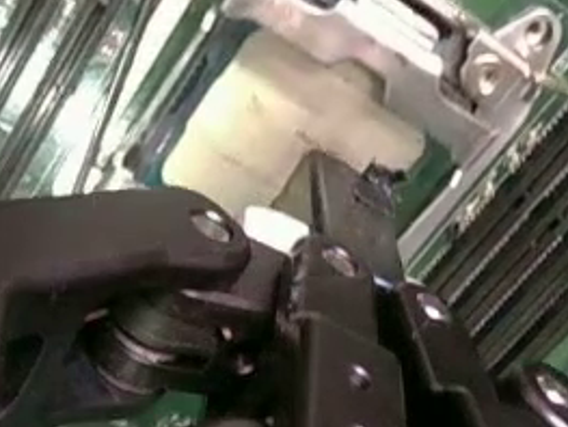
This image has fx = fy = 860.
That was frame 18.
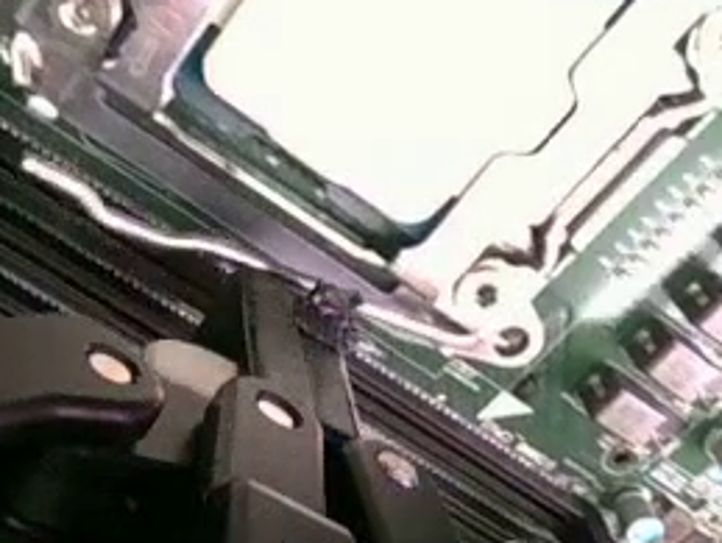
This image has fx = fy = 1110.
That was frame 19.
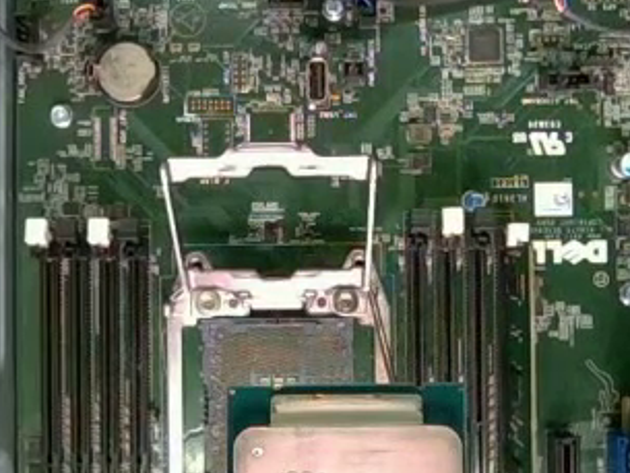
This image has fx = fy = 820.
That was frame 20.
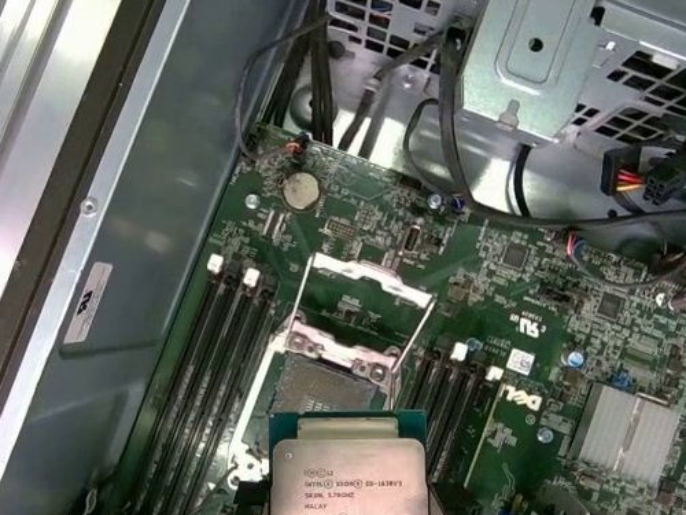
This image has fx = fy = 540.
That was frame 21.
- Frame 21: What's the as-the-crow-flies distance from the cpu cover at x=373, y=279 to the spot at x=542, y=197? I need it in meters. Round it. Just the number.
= 0.11
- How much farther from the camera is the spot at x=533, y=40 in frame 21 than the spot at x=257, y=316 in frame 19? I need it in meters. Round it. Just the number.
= 0.09
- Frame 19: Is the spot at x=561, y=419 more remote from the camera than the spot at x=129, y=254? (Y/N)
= Y.
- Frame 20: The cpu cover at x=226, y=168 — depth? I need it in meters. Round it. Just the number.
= 0.28
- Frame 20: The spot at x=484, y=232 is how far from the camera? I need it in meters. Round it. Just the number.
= 0.27
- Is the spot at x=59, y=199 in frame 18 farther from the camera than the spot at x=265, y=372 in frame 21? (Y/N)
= N.
